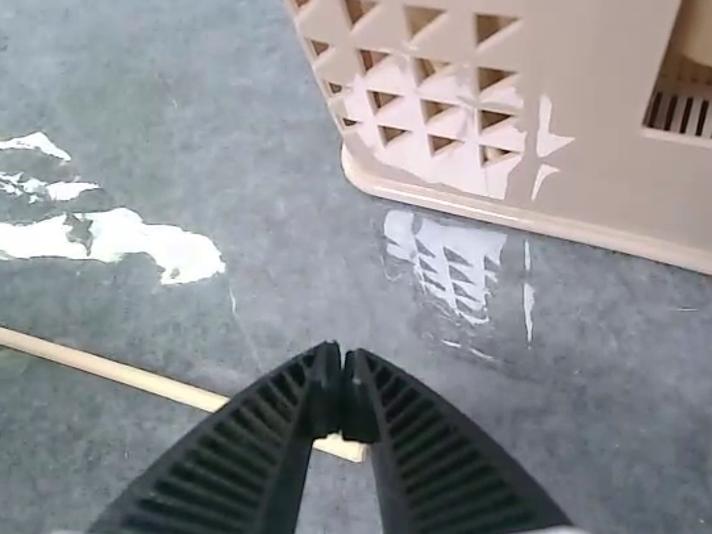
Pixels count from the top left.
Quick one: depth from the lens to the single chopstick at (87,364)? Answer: ~20.8 centimeters
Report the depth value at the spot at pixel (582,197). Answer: ~17.0 centimeters
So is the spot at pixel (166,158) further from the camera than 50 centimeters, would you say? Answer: No
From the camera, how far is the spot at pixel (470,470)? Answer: ~9.1 centimeters
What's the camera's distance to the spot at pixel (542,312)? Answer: ~18.1 centimeters
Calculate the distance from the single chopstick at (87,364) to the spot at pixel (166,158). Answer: ~8.5 centimeters
